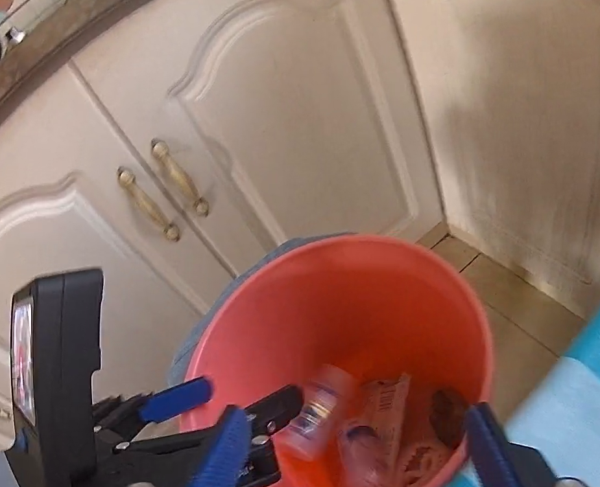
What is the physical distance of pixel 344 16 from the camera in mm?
498

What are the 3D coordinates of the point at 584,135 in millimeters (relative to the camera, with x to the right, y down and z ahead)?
(325, -145, 374)

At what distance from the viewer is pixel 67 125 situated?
15.52 inches

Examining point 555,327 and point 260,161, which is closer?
point 260,161

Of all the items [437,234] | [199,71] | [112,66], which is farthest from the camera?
[437,234]

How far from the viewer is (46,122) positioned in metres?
0.38

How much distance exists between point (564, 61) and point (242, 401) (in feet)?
1.56

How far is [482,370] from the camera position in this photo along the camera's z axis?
8.07 inches

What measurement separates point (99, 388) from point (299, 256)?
468 millimetres

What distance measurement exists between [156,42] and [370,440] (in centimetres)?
50.0

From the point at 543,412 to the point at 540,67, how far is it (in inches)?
16.78

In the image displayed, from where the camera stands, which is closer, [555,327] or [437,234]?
[555,327]

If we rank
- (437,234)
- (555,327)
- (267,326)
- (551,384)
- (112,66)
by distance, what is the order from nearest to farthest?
1. (551,384)
2. (267,326)
3. (112,66)
4. (555,327)
5. (437,234)

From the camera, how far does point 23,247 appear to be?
1.375 feet

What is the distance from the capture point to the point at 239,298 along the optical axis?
308 millimetres

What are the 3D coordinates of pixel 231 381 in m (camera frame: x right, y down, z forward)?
(-0.057, 0.109, 0.306)

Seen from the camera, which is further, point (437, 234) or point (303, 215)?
point (437, 234)

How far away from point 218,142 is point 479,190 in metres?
0.44

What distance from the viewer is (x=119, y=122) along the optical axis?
16.83 inches

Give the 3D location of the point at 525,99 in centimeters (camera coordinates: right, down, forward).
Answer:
(27.3, -19.6, 42.8)

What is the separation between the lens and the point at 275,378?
357 mm

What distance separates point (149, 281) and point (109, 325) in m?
0.09

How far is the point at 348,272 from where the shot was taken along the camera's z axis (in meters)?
0.32
